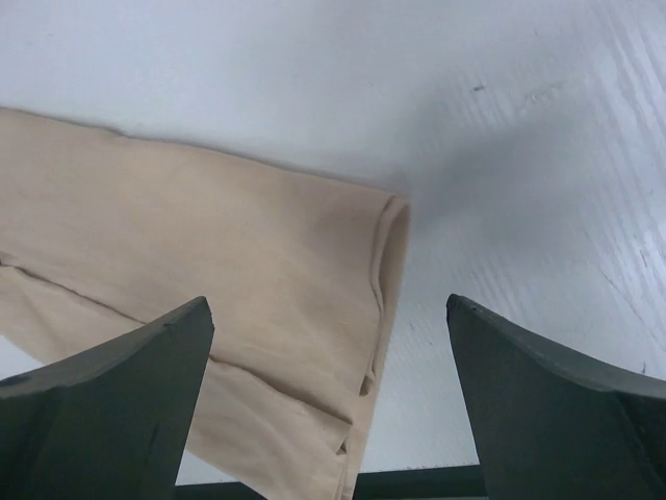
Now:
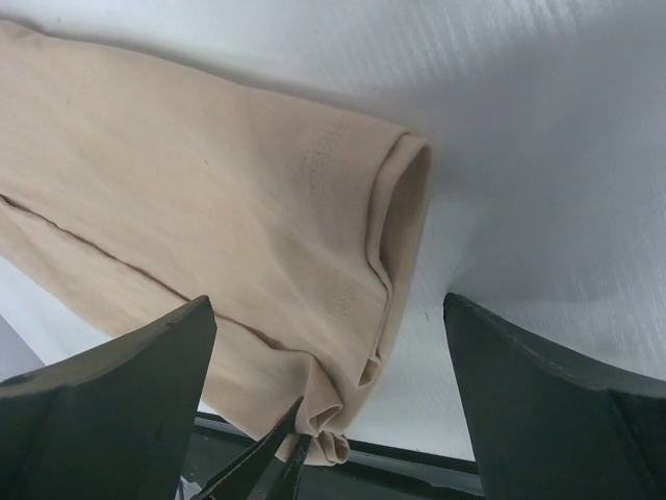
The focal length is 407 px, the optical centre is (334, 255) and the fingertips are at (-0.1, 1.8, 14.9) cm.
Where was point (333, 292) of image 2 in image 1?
[339, 319]
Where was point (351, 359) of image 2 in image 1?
[352, 372]
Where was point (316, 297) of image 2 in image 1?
[324, 325]
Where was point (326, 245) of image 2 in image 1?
[337, 279]
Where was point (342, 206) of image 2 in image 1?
[357, 241]
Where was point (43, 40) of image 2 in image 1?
[126, 139]
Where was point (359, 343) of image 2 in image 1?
[359, 356]
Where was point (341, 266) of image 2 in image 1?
[347, 295]
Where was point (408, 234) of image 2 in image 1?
[395, 269]
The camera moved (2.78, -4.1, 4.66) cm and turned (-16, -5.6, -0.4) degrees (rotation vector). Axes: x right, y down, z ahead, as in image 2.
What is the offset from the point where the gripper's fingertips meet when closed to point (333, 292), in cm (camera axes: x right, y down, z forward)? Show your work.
Match in image 1: (339, 319)
Lens distortion: small
With the camera's turn undone = (339, 319) rotated by (16, 5.6, 0.4) degrees = (379, 205)
Disparity in y = 205 - 292 = -87 px
Pixels from centre = 205 - 255 = -50 px
Depth = (focal length · move down - pixels from centre · move ahead) / disparity = (407 · (-4.1) - (-50) · 4.66) / (-87) = (-1668.7 - (-233)) / (-87) = -1435.7 / (-87) = 16.5 cm
Right of the camera = (x - centre x) · depth / focal length = (333 - 334) · 16.5 / 407 = 0.0 cm
Down from the camera = (y - centre y) · depth / focal length = (292 - 255) · 16.5 / 407 = 1.5 cm
From the fingertips = (right, down, depth) - fingertips = (0.0, 1.5, 16.5) - (-0.1, 1.8, 14.9) = (0.1, -0.3, 1.6) cm
Would the fingertips close on that exact spot? maybe
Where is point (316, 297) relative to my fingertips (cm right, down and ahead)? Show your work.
Match in image 1: (324, 325)
Lens distortion: small
With the camera's turn undone = (324, 325) rotated by (16, 5.6, 0.4) degrees = (364, 210)
Disparity in y = 210 - 297 = -87 px
Pixels from centre = 210 - 255 = -45 px
Depth = (focal length · move down - pixels from centre · move ahead) / disparity = (407 · (-4.1) - (-45) · 4.66) / (-87) = (-1668.7 - (-209.7)) / (-87) = -1459 / (-87) = 16.8 cm
Right of the camera = (x - centre x) · depth / focal length = (316 - 334) · 16.8 / 407 = -0.7 cm
Down from the camera = (y - centre y) · depth / focal length = (297 - 255) · 16.8 / 407 = 1.7 cm
From the fingertips = (right, down, depth) - fingertips = (-0.7, 1.7, 16.8) - (-0.1, 1.8, 14.9) = (-0.6, -0.1, 1.9) cm
Would the fingertips close on that exact spot? maybe
